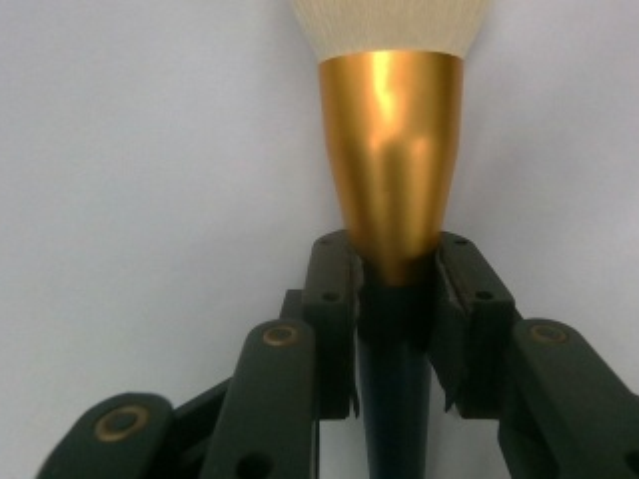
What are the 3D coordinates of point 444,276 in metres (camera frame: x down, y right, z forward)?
(0.007, 0.023, 0.078)

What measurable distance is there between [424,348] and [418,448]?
23 millimetres

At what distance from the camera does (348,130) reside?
0.074 meters

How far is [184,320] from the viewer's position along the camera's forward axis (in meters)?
0.113

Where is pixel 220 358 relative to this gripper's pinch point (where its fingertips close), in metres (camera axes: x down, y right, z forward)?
(0.023, -0.043, 0.001)

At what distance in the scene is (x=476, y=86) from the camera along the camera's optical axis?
0.355 ft

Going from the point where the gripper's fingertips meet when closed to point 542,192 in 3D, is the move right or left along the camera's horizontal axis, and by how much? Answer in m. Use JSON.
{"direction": "right", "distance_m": 0.041}

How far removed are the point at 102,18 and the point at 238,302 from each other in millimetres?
76

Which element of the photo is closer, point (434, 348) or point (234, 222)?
point (434, 348)

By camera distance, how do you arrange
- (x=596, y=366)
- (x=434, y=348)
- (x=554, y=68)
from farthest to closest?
(x=554, y=68) > (x=434, y=348) > (x=596, y=366)

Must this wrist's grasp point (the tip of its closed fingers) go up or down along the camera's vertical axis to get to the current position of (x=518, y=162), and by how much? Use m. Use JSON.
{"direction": "up", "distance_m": 0.028}

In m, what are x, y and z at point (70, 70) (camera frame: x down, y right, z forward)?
(-0.041, -0.060, 0.108)

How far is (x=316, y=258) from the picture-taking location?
0.274ft

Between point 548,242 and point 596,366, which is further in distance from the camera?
point 548,242

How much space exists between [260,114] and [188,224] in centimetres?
3.3

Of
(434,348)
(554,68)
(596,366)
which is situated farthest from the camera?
(554,68)

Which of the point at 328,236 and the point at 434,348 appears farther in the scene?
the point at 328,236

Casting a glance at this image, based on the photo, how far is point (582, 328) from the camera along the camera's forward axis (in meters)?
0.113

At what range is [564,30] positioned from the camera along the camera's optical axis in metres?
0.107

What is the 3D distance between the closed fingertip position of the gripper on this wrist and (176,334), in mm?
56

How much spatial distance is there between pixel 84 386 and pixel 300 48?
3.99 inches

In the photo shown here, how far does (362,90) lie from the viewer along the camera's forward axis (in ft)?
0.232

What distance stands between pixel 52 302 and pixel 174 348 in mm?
32

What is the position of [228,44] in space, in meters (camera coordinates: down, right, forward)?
(-0.048, -0.022, 0.108)

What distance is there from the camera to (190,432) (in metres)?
0.065

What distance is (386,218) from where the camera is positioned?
7.6cm

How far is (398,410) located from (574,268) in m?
0.064
